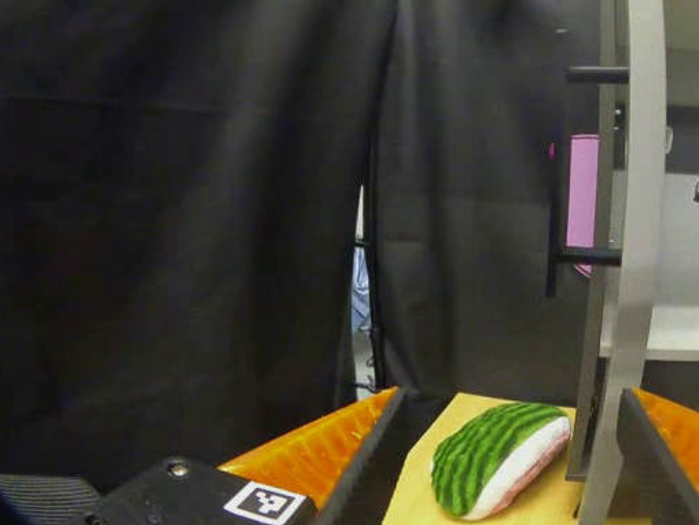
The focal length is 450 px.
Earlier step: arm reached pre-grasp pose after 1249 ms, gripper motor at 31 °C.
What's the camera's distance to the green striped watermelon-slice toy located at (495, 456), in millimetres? Approximately 500 mm
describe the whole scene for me A gripper with two orange fingers is open towards a yellow surface with a toy slice of watermelon on it. Black sheeting hangs across most of the background, with a narrow gap showing a bit of what's behind. On the right there's a pale upright panel with a black handle, and something pink is visible behind the handle.
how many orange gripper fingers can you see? There are two orange fingers in view.
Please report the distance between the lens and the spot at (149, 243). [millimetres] Approximately 486 mm
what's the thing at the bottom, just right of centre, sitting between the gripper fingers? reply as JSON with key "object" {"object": "watermelon-slice toy"}
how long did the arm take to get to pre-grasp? 1249 ms
